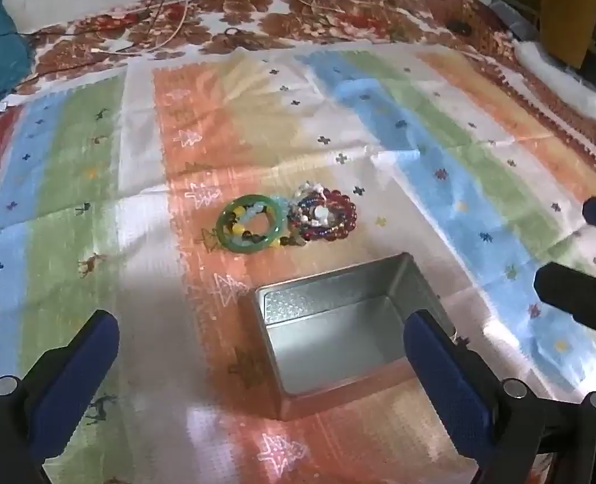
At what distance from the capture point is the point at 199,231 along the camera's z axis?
38.3 cm

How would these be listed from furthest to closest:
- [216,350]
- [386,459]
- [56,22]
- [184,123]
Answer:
[56,22]
[184,123]
[216,350]
[386,459]

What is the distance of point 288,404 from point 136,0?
1106 millimetres

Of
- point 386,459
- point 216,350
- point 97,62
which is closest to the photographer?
point 386,459

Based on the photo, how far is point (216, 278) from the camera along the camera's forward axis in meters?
0.345

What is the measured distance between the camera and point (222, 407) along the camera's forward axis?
258mm

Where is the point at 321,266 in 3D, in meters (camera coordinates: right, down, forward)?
(0.025, 0.026, 0.374)

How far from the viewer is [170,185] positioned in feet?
1.338

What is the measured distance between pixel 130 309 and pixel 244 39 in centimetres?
72.2

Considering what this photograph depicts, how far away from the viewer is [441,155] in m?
0.505

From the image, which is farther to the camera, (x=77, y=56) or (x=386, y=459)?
(x=77, y=56)

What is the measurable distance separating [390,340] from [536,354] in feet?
0.593

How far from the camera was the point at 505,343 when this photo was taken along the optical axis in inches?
11.81

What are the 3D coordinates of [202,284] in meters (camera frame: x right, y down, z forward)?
(-0.093, 0.043, 0.336)

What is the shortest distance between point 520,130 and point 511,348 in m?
0.543

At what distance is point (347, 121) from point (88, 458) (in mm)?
560

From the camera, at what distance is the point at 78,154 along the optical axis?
44.4cm

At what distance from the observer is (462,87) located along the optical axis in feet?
2.354

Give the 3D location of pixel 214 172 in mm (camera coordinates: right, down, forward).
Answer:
(-105, -88, 432)

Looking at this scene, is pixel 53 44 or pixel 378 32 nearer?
pixel 53 44

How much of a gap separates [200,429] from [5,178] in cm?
47.9

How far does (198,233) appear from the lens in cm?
38.2

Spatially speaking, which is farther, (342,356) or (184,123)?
(184,123)
